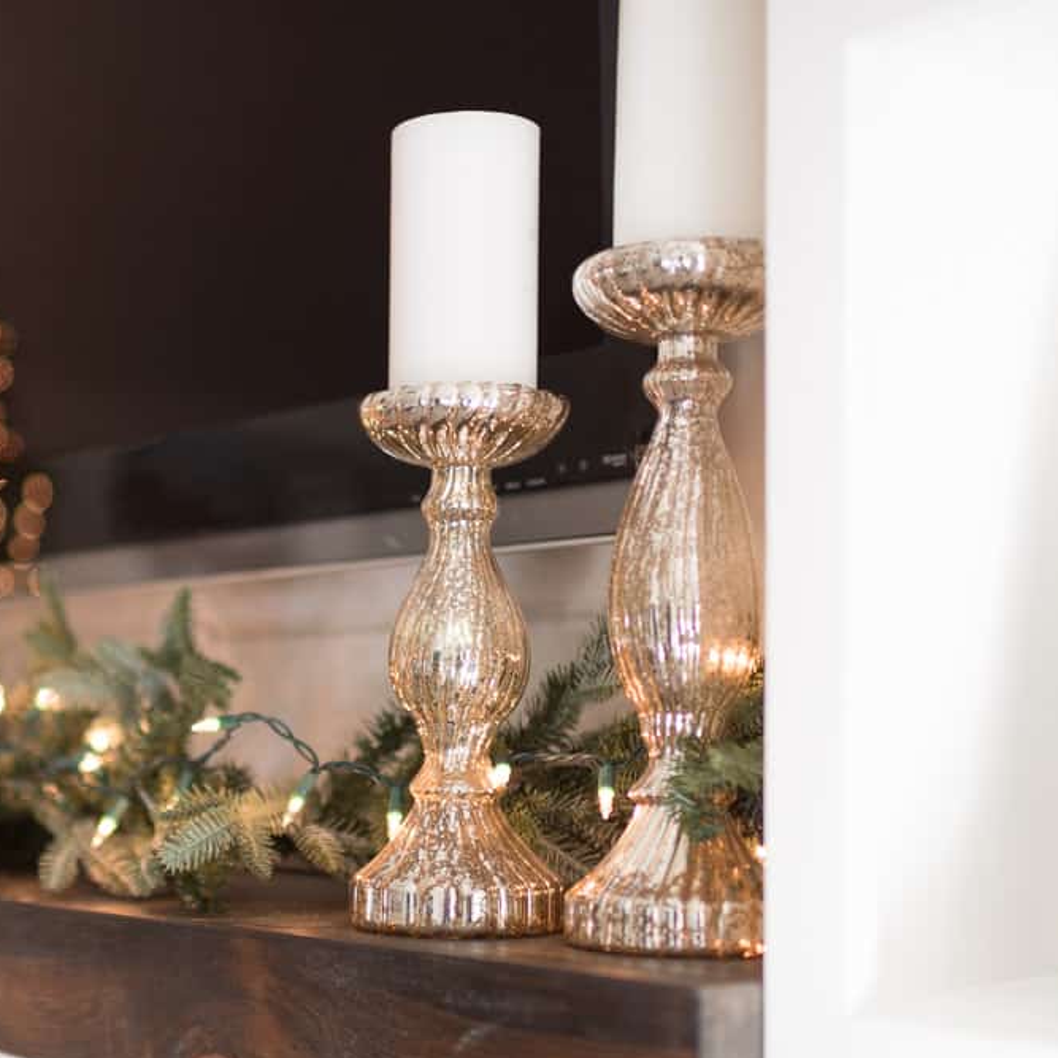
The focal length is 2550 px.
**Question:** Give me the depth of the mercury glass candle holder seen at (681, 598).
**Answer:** 1.33 meters

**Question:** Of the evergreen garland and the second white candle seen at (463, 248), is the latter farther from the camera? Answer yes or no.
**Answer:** no

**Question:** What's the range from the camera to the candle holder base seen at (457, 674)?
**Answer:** 1.43 meters

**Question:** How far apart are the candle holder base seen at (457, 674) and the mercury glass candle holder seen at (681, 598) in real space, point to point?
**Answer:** 0.15 meters

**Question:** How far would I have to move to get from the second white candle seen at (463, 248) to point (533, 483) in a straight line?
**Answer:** 0.28 meters

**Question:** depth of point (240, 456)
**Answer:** 1.91 meters

